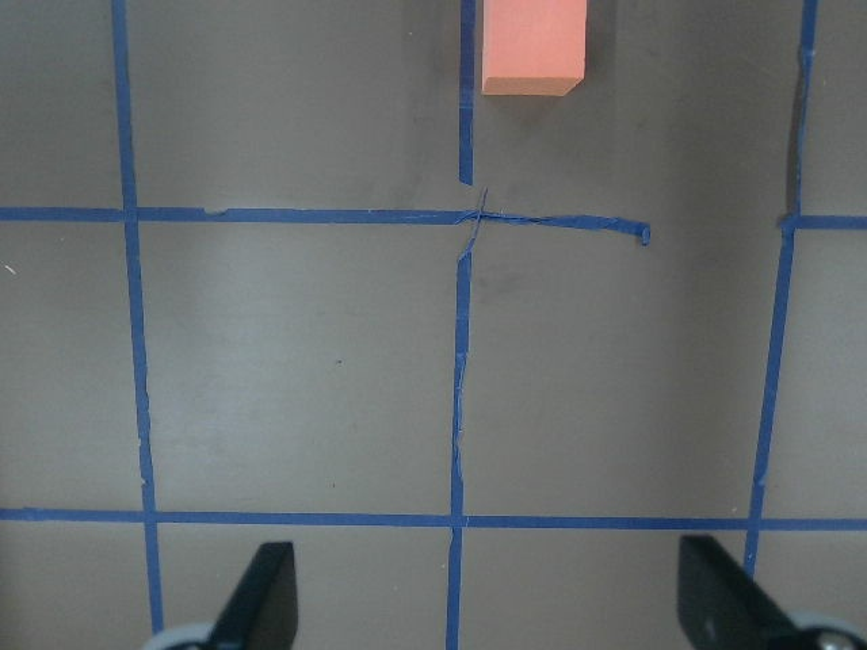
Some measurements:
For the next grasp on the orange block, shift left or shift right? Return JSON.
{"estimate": "right"}
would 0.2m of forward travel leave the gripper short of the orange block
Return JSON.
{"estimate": true}
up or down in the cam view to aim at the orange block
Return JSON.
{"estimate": "up"}
